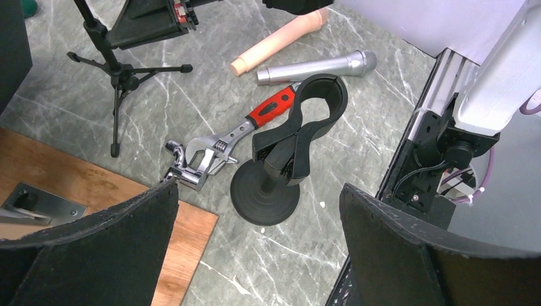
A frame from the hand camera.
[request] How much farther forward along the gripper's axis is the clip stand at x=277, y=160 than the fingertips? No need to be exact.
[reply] 5 cm
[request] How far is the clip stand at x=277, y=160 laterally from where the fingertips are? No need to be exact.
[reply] 1 cm to the right
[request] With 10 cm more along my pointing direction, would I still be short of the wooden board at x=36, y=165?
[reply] Yes
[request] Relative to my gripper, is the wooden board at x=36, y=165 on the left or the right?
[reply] Left
